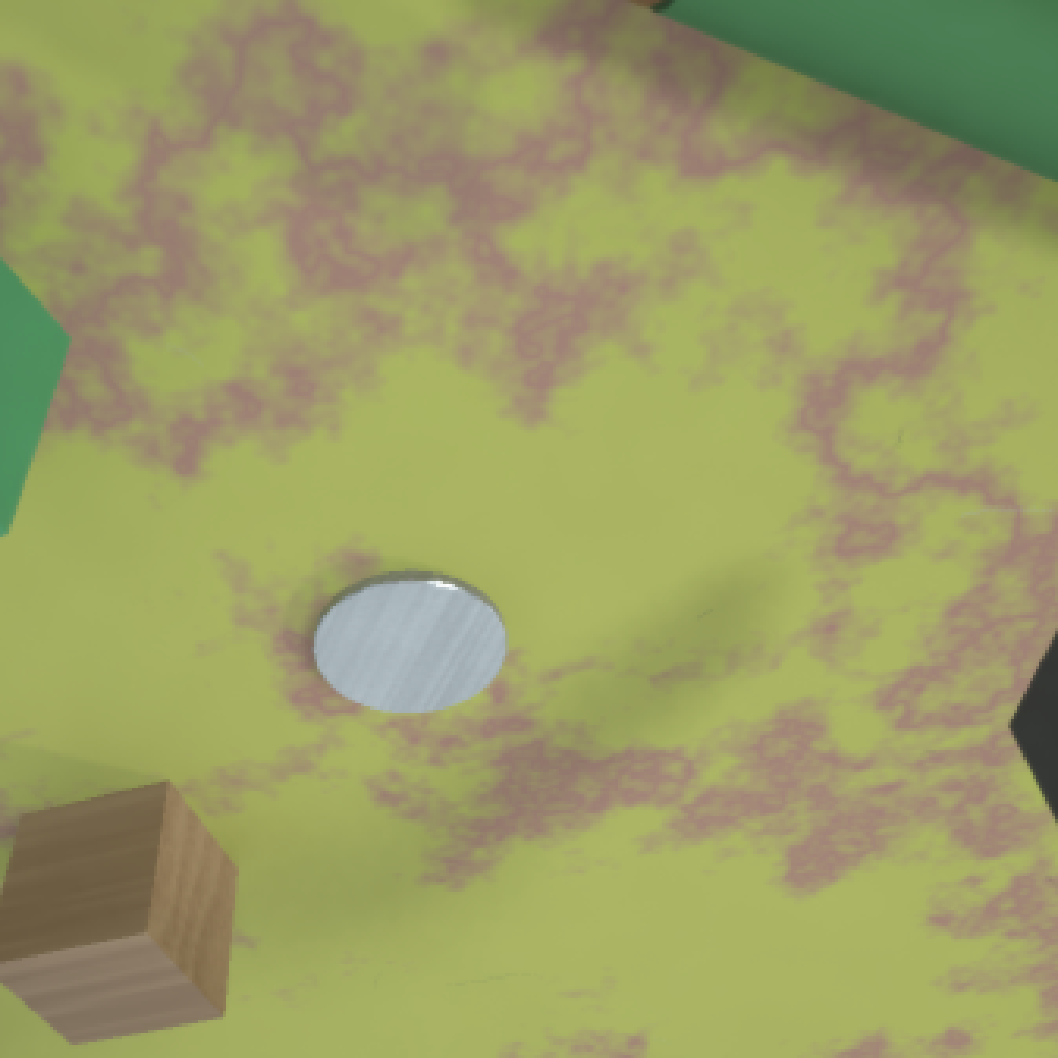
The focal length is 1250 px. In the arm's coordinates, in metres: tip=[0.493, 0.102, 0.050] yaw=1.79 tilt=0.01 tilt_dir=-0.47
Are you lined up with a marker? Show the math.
Marker: at (933, 48)
Where the gripper would land: (470, 466)
Gap right in the picture ≈ 0.031 m
Gap up in the picture ≈ 0.049 m
Picture right, in the arm's axes = (cos(yaw), sin(yaw)) = (cos(1.79), sin(1.79)) = (-0.217, 0.976)
Picture up, in the arm's axes = (-sin(yaw), cos(yaw)) = (-0.976, -0.217)
Move = gap right × picture right + gap up × picture up = 0.031 × (-0.217, 0.976) + 0.049 × (-0.976, -0.217) = (-0.055, 0.020) m
Target = tip + move = (0.493, 0.102) + (-0.055, 0.020) = (0.438, 0.122) m
Length of the move = √((-0.055)² + 0.020²) = 0.059 m
Lined up (within 0.02 m)? 0.059 ≥ 0.02, so no
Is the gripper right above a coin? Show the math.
Coin: at (409, 642)
Where the gripper would land: (470, 466)
Gap right in the picture ≈ -0.007 m
Gap up in the picture ≈ -0.025 m
Picture right, in the arm's axes = (cos(yaw), sin(yaw)) = (cos(1.79), sin(1.79)) = (-0.217, 0.976)
Picture up, in the arm's axes = (-sin(yaw), cos(yaw)) = (-0.976, -0.217)
Move = gap right × picture right + gap up × picture up = -0.007 × (-0.217, 0.976) + (-0.025) × (-0.976, -0.217) = (0.026, -0.001) m
Target = tip + move = (0.493, 0.102) + (0.026, -0.001) = (0.519, 0.101) m
Length of the move = √(0.026² + (-0.001)²) = 0.026 m
Lined up (within 0.02 m)? 0.026 ≥ 0.02, so no
